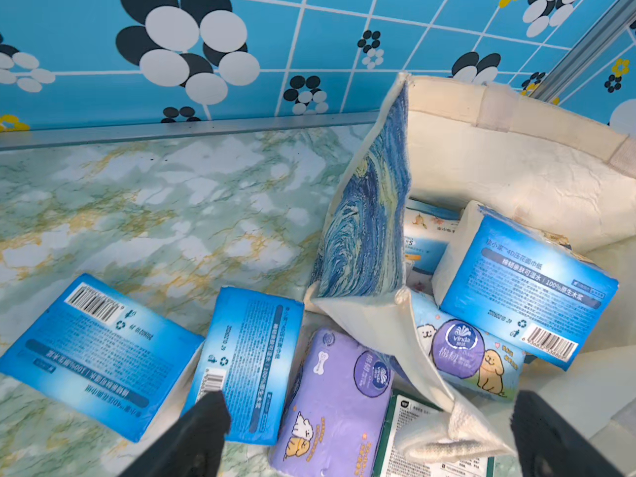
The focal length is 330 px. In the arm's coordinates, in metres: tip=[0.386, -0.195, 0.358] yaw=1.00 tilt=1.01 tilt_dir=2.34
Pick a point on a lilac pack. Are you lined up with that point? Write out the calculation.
Lilac pack: at (331, 415)
Where the gripper would land, going straight down: (269, 415)
Error right in the image ≈ 0.063 m
Error up in the image ≈ 0.000 m
Image right, in the arm's axes = (cos(yaw), sin(yaw)) = (cos(1.00), sin(1.00)) = (0.540, 0.841)
Image up, in the arm's axes = (-sin(yaw), cos(yaw)) = (-0.841, 0.540)
Move = error right * image right + error up * image up = 0.063 * (0.540, 0.841) + 0.000 * (-0.841, 0.540) = (0.034, 0.053) m
New position = tip + move = (0.386, -0.195) + (0.034, 0.053) = (0.420, -0.142) m
Distance to move = sqrt(0.034^2 + 0.053^2) = 0.063 m
Lined up (within 0.02 m)? 0.063 >= 0.02, so no
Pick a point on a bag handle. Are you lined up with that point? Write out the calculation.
Bag handle: at (438, 435)
Where the gripper would land, going straight down: (269, 415)
Error right in the image ≈ 0.093 m
Error up in the image ≈ -0.012 m
Image right, in the arm's axes = (cos(yaw), sin(yaw)) = (cos(1.00), sin(1.00)) = (0.540, 0.841)
Image up, in the arm's axes = (-sin(yaw), cos(yaw)) = (-0.841, 0.540)
Move = error right * image right + error up * image up = 0.093 * (0.540, 0.841) + (-0.012) * (-0.841, 0.540) = (0.060, 0.072) m
New position = tip + move = (0.386, -0.195) + (0.060, 0.072) = (0.446, -0.123) m
Distance to move = sqrt(0.060^2 + 0.072^2) = 0.094 m
Lined up (within 0.02 m)? 0.094 >= 0.02, so no
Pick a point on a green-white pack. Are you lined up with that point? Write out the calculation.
Green-white pack: at (434, 471)
Where the gripper would land, going straight down: (269, 415)
Error right in the image ≈ 0.181 m
Error up in the image ≈ -0.051 m
Image right, in the arm's axes = (cos(yaw), sin(yaw)) = (cos(1.00), sin(1.00)) = (0.540, 0.841)
Image up, in the arm's axes = (-sin(yaw), cos(yaw)) = (-0.841, 0.540)
Move = error right * image right + error up * image up = 0.181 * (0.540, 0.841) + (-0.051) * (-0.841, 0.540) = (0.141, 0.125) m
New position = tip + move = (0.386, -0.195) + (0.141, 0.125) = (0.527, -0.070) m
Distance to move = sqrt(0.141^2 + 0.125^2) = 0.188 m
Lined up (within 0.02 m)? 0.188 >= 0.02, so no
